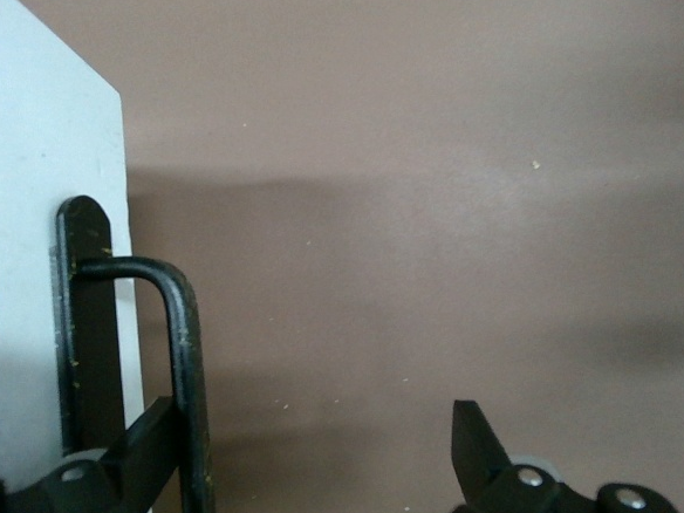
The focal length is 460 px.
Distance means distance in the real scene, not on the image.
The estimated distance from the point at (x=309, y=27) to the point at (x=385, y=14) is 2.1 in.
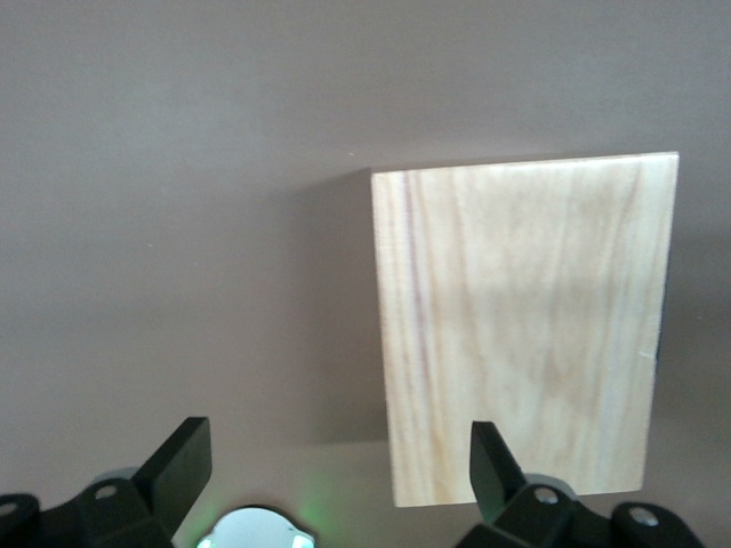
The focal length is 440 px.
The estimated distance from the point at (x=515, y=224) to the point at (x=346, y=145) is 10.7 in.
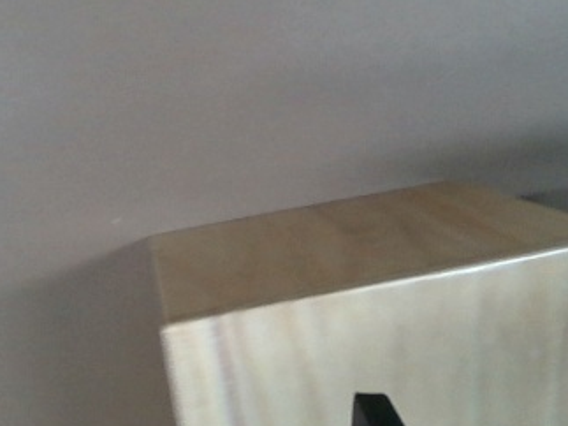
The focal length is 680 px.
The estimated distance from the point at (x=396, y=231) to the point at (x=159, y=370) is 9.4 in.
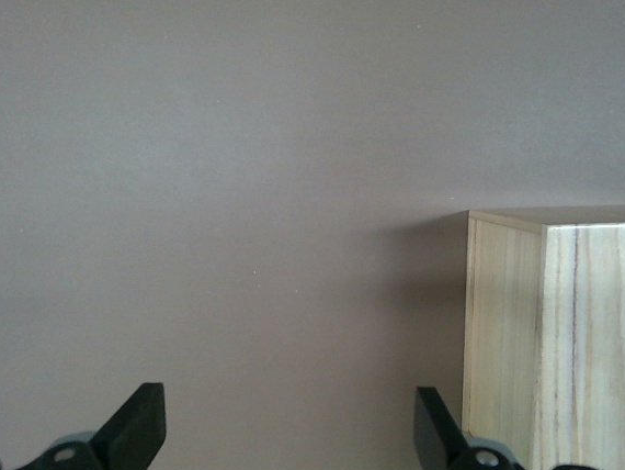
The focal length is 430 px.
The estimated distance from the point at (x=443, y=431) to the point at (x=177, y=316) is 22.3 in.
